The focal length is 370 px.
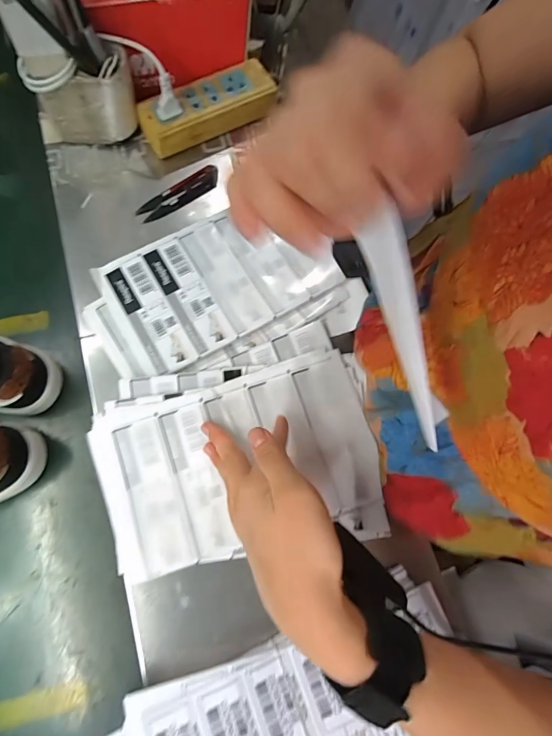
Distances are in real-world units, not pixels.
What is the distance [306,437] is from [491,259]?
0.635 feet

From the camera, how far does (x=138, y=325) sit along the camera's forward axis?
348 millimetres

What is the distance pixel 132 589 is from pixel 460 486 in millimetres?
264

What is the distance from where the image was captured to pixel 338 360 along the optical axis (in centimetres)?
36.5

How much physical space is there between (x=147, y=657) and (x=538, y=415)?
32.6 centimetres

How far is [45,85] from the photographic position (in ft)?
1.093

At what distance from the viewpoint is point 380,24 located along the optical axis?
0.794 m

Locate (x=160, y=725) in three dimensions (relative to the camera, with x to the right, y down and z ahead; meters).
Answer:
(-0.088, 0.262, 0.253)

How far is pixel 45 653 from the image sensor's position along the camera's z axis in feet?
0.944

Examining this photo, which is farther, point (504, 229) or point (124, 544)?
point (124, 544)

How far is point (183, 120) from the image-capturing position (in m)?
0.391

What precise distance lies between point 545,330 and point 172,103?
0.400 m

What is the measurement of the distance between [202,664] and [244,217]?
347mm

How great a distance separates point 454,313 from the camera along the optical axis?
25.3 cm

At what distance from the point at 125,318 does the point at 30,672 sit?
0.327 meters

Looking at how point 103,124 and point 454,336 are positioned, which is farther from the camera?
point 103,124

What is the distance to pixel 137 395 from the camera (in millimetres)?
319

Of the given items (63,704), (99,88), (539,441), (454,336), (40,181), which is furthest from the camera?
(40,181)

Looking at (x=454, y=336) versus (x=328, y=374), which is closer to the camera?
(x=454, y=336)

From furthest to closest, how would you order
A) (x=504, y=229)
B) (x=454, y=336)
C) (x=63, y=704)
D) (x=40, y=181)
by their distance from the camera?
1. (x=40, y=181)
2. (x=63, y=704)
3. (x=454, y=336)
4. (x=504, y=229)

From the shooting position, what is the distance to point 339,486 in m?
0.337

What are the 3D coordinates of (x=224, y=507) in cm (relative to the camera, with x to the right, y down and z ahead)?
(-5.0, 12.3, 31.5)

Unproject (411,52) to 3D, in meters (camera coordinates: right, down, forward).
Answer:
(0.238, -0.588, 0.740)
